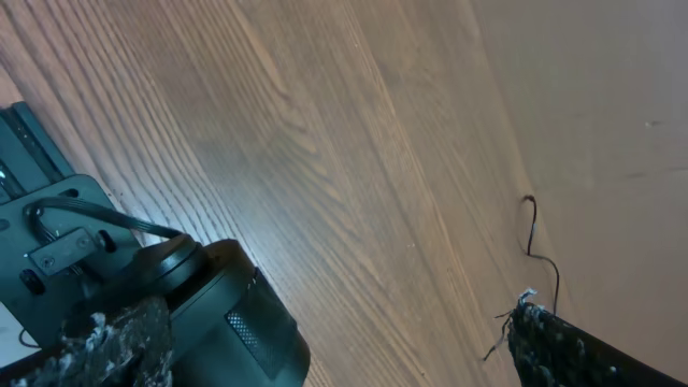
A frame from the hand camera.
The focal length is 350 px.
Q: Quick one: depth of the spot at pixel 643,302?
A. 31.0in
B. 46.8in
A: A.
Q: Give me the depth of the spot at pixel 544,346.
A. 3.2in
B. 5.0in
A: A.
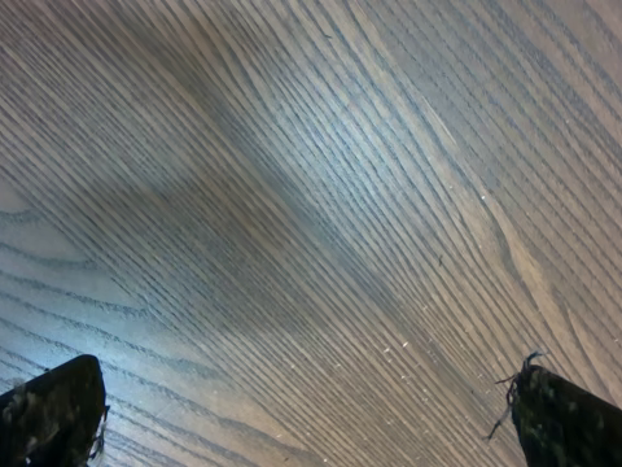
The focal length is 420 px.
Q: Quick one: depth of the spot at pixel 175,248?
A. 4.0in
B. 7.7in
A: B.
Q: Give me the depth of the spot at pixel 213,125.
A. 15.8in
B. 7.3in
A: B.
